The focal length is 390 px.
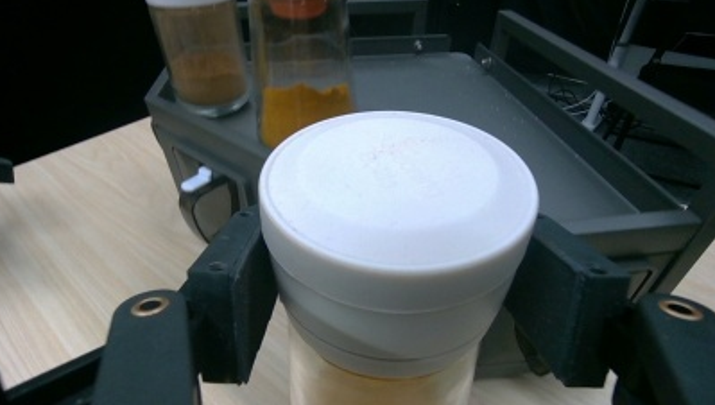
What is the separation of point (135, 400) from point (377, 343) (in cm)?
3.7

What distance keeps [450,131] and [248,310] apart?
0.188ft

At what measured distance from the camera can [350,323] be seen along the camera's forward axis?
0.066 m

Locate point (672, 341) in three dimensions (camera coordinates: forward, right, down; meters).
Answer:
(0.056, 0.045, 0.020)

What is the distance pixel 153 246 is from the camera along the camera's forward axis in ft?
1.198

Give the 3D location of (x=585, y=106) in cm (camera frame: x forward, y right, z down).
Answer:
(230.0, 133.5, -56.2)

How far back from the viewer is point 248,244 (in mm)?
76

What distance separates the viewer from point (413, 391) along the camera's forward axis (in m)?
0.078

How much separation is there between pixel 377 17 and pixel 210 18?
0.634ft

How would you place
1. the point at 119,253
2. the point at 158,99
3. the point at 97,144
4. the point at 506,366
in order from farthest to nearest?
1. the point at 97,144
2. the point at 119,253
3. the point at 158,99
4. the point at 506,366

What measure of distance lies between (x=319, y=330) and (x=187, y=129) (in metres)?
0.235

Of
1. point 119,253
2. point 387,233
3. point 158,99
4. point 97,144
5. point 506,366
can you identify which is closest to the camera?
point 387,233

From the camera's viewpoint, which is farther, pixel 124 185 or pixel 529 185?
pixel 124 185

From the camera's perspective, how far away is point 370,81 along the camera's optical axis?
1.198 feet

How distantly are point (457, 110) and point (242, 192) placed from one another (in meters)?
0.186

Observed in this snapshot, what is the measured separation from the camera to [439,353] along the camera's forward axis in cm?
7.2

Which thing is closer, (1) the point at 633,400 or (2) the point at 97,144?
(1) the point at 633,400

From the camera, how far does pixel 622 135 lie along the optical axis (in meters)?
1.461

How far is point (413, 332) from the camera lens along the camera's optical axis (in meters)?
0.066

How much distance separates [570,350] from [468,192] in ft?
0.113

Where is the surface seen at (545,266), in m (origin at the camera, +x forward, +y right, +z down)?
(0.077, 0.037, 0.013)

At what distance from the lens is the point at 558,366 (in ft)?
0.243

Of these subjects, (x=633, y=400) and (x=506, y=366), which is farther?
(x=506, y=366)
